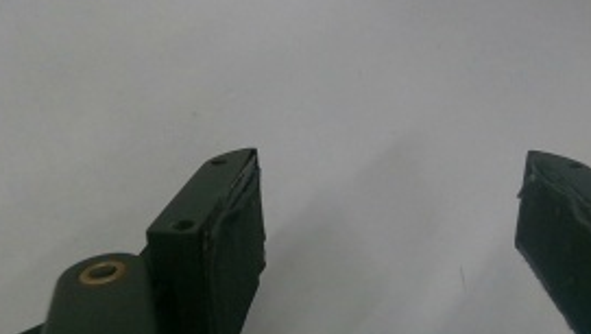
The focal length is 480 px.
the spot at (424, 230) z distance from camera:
13.6 centimeters
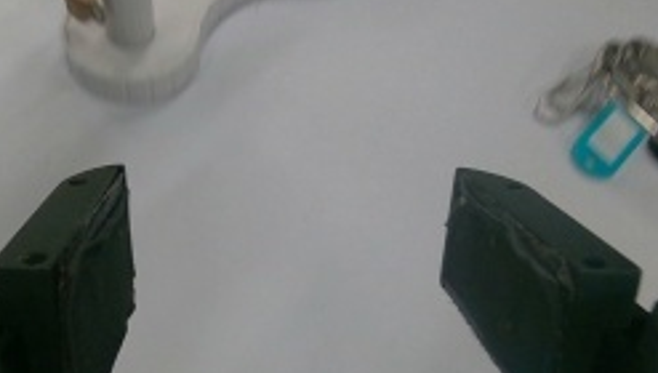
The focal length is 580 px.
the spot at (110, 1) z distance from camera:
21.8 centimeters
